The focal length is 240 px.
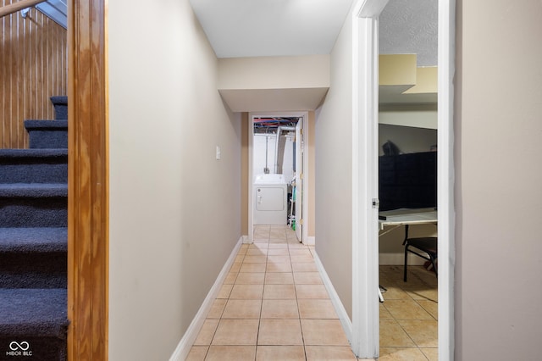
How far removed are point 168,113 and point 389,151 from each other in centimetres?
226

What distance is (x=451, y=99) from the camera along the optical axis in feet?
2.23

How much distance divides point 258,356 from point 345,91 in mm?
1867

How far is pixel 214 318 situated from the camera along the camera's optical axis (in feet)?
6.14

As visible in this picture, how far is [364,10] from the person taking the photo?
1393 mm

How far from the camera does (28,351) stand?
809mm

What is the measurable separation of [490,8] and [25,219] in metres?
1.95

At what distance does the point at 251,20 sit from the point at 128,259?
1.80 meters

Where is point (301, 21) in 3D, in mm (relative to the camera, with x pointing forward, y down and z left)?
(1819, -1217, -230)

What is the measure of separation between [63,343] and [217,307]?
1.38m

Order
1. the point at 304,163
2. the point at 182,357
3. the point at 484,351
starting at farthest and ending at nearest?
the point at 304,163 > the point at 182,357 > the point at 484,351

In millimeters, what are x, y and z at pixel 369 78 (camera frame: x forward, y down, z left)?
(1430, -615, -594)

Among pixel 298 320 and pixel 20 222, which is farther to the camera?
pixel 298 320

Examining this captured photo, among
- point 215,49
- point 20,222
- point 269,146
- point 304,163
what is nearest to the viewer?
point 20,222

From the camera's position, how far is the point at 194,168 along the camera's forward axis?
1.68 m

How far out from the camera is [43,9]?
1.93m

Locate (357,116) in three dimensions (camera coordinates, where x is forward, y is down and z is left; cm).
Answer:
(148, -40, -54)

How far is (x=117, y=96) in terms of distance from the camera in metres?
0.88

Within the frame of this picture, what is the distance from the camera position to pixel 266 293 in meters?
2.26

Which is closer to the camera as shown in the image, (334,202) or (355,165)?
(355,165)

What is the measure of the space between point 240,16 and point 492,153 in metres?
1.82

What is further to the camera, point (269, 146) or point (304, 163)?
point (269, 146)

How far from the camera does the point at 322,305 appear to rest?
2.05 metres
